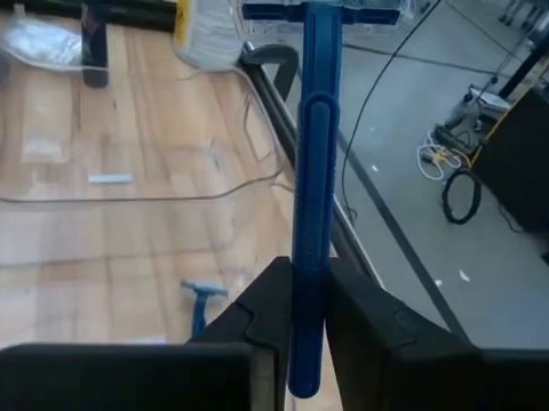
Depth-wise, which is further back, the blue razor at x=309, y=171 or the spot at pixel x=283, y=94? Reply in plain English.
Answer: That's the spot at pixel x=283, y=94.
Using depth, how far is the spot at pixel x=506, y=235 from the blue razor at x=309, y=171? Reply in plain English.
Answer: About 2.313 metres.
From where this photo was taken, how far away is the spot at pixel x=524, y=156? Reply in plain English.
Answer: 1.995 metres from the camera.
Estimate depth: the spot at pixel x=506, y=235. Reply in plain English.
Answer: Looks like 2.018 metres.
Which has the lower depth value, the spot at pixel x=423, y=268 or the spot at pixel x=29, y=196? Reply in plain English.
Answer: the spot at pixel x=29, y=196
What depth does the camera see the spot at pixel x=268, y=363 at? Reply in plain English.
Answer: It's roughly 0.051 metres from the lens.
